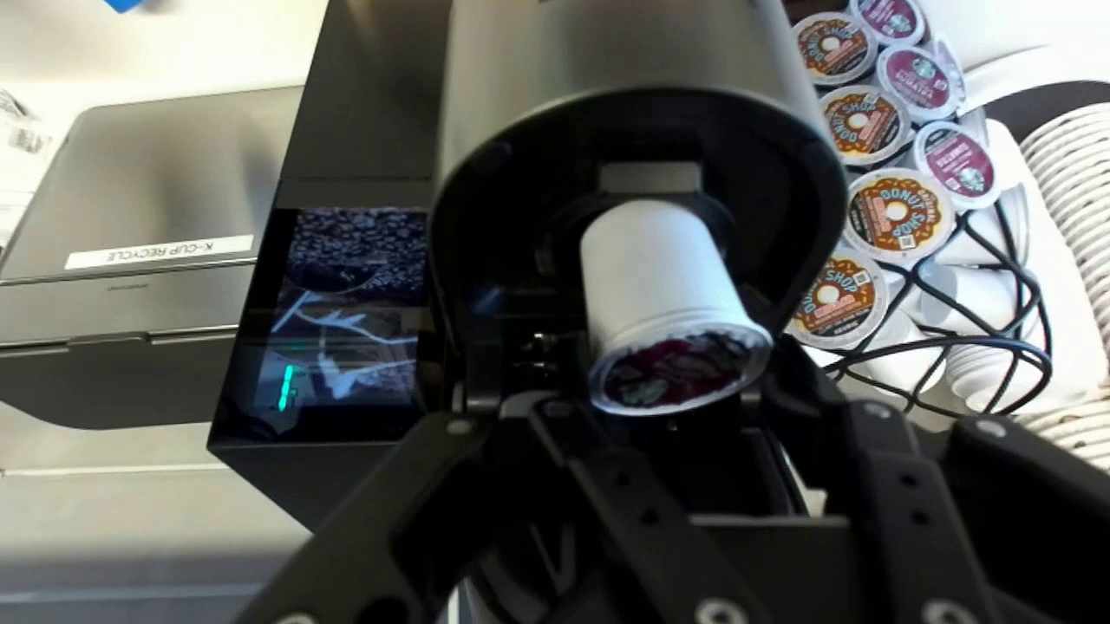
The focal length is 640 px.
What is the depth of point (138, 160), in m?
0.448
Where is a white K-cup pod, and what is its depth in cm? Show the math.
Location: (650, 269)
Opposite edges: (669, 203), (684, 410)
Size in pixels = sqrt((684 - 669)**2 + (410 - 203)**2) = 208 px
Actual size ~ 5.2 cm
Distance from the camera = focal length * actual size / size in pixels = 640 * 5.2 / 208 = 16.0 cm
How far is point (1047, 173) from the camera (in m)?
0.523
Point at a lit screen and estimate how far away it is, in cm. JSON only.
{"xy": [347, 277], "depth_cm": 26.0}
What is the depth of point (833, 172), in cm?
16.3
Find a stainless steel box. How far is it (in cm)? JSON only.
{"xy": [174, 191], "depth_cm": 42.8}
